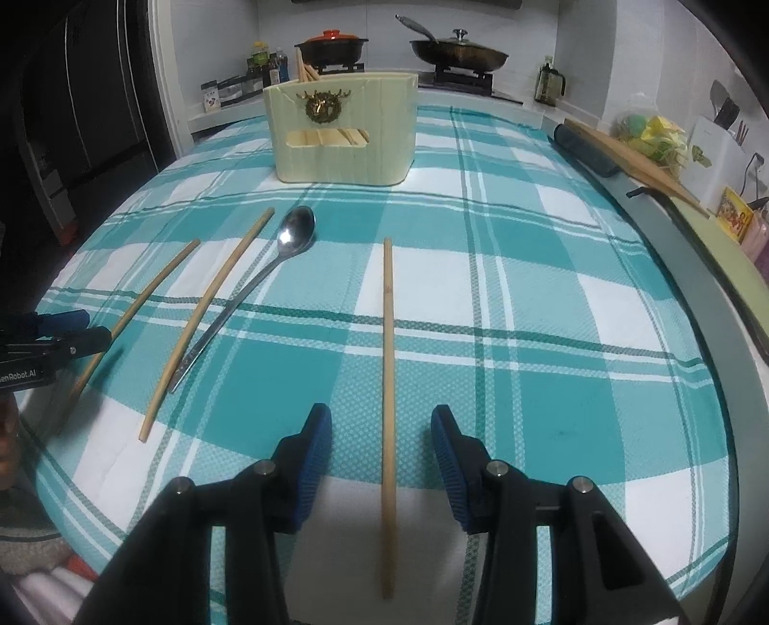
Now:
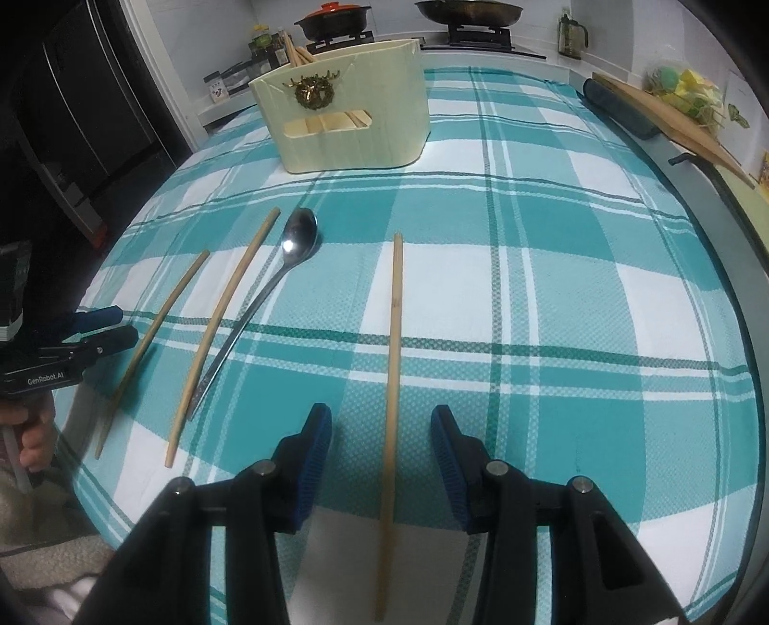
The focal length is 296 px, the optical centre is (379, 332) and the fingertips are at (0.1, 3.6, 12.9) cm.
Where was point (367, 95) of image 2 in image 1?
[370, 117]
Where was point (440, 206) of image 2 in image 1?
[424, 220]
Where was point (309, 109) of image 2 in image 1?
[315, 122]
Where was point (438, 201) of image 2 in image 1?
[422, 215]
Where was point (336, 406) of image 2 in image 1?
[332, 377]
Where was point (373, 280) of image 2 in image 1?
[365, 273]
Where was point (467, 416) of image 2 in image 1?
[457, 385]
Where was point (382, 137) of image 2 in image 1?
[376, 157]
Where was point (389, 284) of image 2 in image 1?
[380, 276]
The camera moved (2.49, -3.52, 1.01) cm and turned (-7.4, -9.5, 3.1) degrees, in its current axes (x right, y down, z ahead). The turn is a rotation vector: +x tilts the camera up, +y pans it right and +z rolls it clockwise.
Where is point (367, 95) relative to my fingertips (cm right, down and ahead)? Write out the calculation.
Match in image 1: (370, 117)
Lens distortion: too large to triangulate
Depth by eye: about 19.2 cm
Right of the camera: about -1.0 cm
Down from the camera: about -20.2 cm
From the fingertips = (right, down, depth) - fingertips = (-1.0, -20.2, 19.2) - (0.1, 3.6, 12.9) = (-1.1, -23.8, 6.3) cm
Between the fingers? no
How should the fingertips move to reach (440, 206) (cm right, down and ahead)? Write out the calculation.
Match in image 1: (424, 220)
Lens distortion: small
Corrected for the turn = (424, 220) rotated by (7.4, 9.5, -3.1) degrees = (473, 164)
Disparity in y = 164 - 206 = -42 px
Pixels from centre = 164 - 332 = -168 px
Depth = (focal length * move down - pixels from centre * move ahead) / disparity = (296 * (-3.52) - (-168) * 1.01) / (-42) = (-1041.92 - (-169.68)) / (-42) = -872.24 / (-42) = 20.8 cm
Right of the camera: about 4.6 cm
Down from the camera: about -9.5 cm
From the fingertips = (right, down, depth) - fingertips = (4.6, -9.5, 20.8) - (0.1, 3.6, 12.9) = (4.5, -13.1, 7.9) cm
Between the fingers? no
